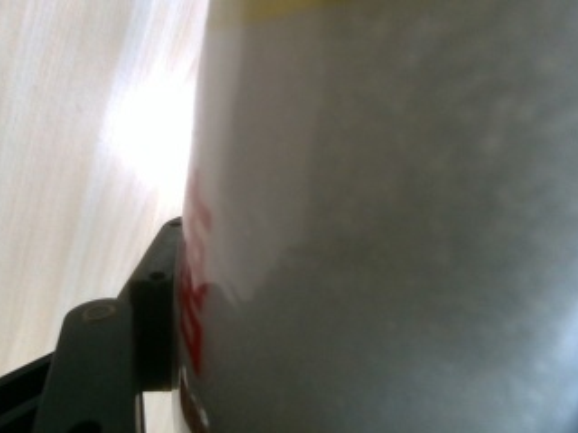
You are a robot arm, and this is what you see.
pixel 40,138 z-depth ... 16.5 centimeters
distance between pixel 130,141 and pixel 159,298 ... 17.2 centimeters
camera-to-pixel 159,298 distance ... 7.9 centimeters
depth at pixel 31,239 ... 17.6 centimeters
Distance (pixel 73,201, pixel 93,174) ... 1.8 centimeters
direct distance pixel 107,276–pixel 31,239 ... 7.1 centimeters
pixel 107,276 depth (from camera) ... 24.1 centimeters
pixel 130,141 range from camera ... 22.5 centimeters
